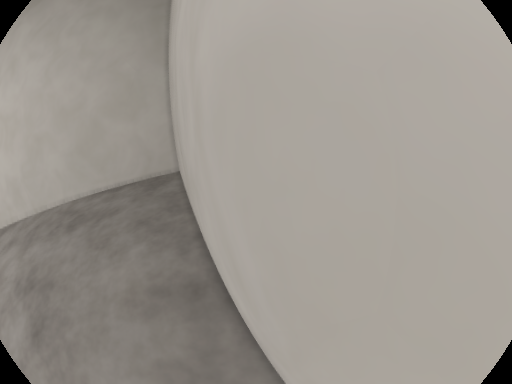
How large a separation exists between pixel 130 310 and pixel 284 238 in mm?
562

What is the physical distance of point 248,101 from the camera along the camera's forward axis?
0.319 ft

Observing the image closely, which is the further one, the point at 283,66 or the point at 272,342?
the point at 272,342

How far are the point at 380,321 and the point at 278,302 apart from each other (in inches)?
4.00

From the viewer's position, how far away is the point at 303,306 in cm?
9.4

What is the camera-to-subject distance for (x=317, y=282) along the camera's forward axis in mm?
78

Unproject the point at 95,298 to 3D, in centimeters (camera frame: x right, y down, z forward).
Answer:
(-54.0, 35.8, 34.5)

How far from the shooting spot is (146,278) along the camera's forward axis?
0.471 meters

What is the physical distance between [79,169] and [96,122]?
44.4 centimetres

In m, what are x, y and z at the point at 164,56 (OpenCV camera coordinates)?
(-0.763, -1.129, 1.042)

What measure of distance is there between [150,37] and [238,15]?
167.9 cm

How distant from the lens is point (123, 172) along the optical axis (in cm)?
124.8

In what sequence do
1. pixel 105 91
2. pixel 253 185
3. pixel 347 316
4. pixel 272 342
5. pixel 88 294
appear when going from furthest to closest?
pixel 105 91 → pixel 88 294 → pixel 272 342 → pixel 253 185 → pixel 347 316

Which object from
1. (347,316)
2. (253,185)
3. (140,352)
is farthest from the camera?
(140,352)

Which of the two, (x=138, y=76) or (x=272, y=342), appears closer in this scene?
(x=272, y=342)

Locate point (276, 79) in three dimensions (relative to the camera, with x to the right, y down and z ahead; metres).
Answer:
(0.009, -0.051, 0.069)

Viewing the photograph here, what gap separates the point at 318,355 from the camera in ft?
0.285

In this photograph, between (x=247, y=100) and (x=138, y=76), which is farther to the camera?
(x=138, y=76)

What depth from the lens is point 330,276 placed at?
6.8 cm

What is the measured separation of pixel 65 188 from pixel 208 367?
1.848 m

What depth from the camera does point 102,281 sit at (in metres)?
0.416

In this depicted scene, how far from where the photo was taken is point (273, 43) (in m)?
0.062

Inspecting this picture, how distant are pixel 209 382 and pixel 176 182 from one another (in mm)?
1250
